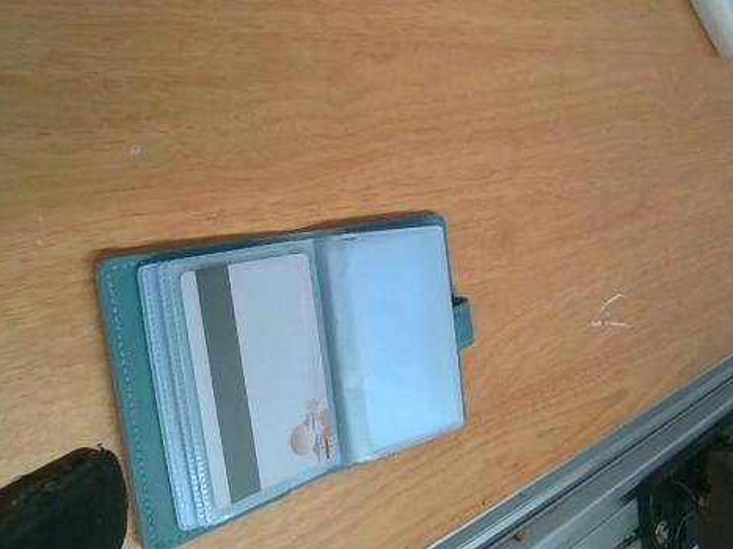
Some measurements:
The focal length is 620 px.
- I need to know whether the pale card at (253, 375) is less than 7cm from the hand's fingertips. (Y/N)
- N
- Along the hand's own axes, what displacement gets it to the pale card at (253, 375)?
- 5.9cm left; 6.2cm down; 11.4cm forward
